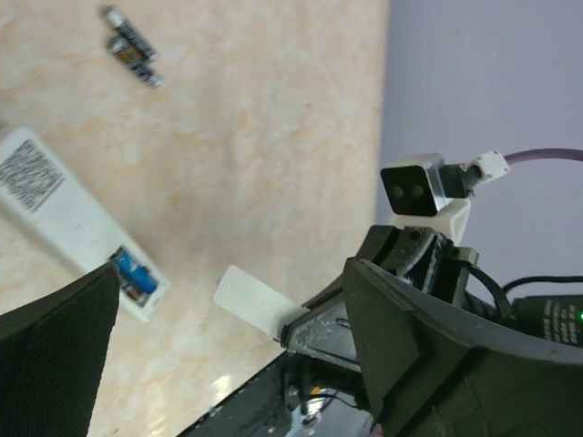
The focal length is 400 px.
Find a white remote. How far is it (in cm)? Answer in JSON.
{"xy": [14, 170], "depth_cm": 19.0}
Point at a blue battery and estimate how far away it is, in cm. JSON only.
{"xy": [135, 272], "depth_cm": 26.1}
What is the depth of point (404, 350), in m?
0.100
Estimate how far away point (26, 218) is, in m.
0.198
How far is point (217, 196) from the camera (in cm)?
35.3
